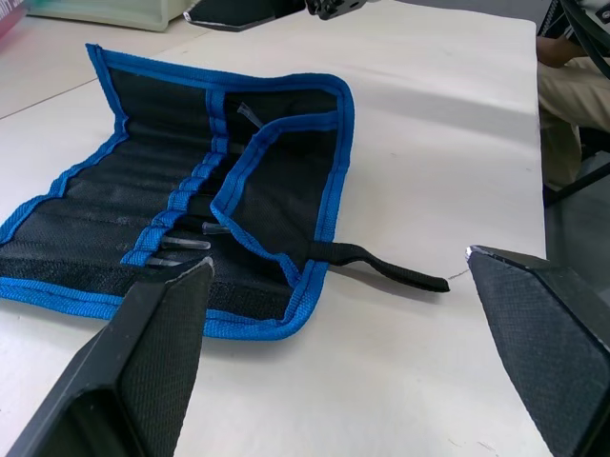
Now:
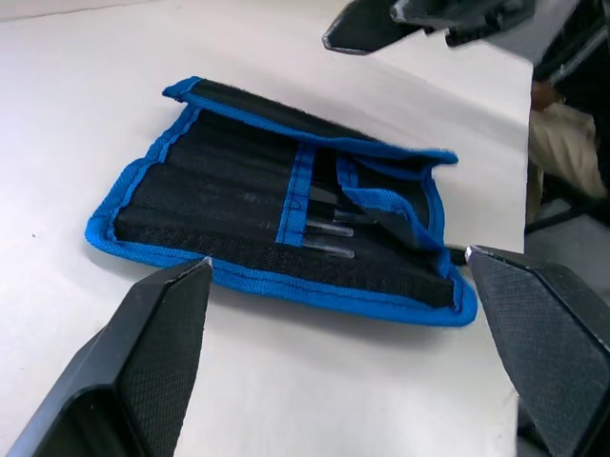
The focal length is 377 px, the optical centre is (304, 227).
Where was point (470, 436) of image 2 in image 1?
hidden
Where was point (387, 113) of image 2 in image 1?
[390, 101]
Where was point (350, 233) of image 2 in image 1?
moved
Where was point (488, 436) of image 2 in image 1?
hidden
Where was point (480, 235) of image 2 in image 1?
[505, 198]
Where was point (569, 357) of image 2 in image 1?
on the gripper
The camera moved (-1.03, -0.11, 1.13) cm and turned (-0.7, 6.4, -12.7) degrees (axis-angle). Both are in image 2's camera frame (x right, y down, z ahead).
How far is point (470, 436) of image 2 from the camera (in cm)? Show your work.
Same point in image 1: hidden, so can't triangulate
Depth by eye ≈ 14.4 cm
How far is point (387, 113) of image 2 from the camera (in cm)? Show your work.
Same point in image 1: (390, 101)
Lens distortion: small
Without the rotation = (390, 101) rotated by (0.7, -6.4, 12.7) degrees = (373, 116)
Parallax in x = 373 - 387 = -14 px
Pixels from centre = 373 - 304 = 69 px
Depth = (focal length * move right - pixels from centre * move ahead) / parallax = (377 * (-1.03) - 69 * 1.13) / (-14) = (-388.31 - 77.97) / (-14) = -466.28 / (-14) = 33.3 cm
